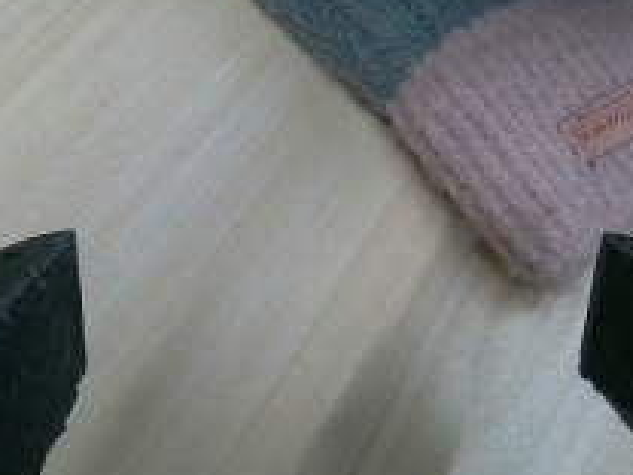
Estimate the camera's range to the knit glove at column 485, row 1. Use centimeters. 15.0
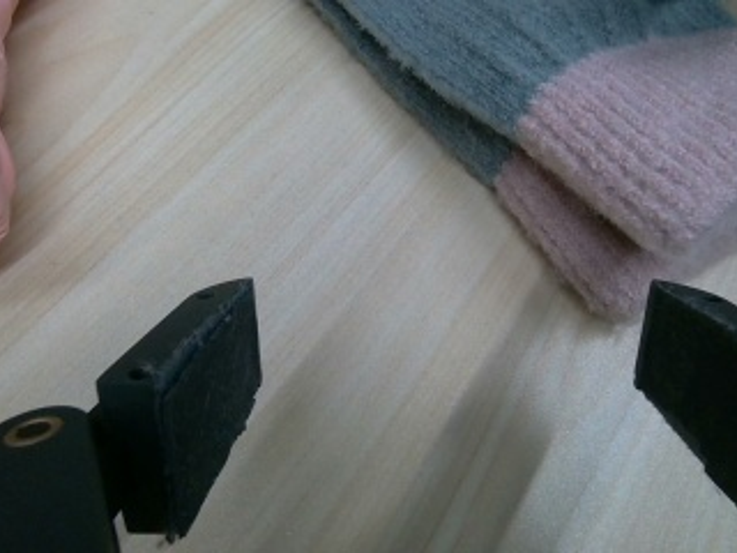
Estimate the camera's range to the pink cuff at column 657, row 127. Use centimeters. 12.0
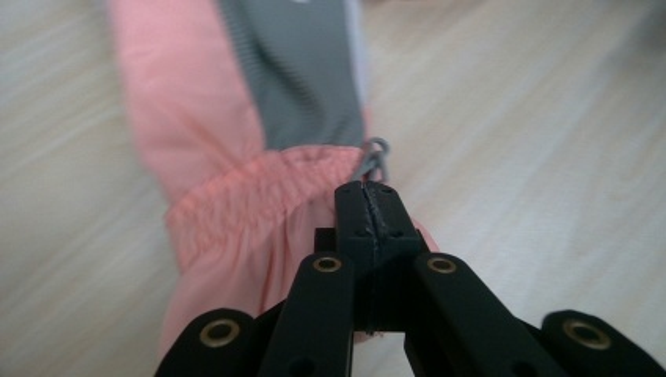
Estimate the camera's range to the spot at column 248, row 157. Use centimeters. 14.5
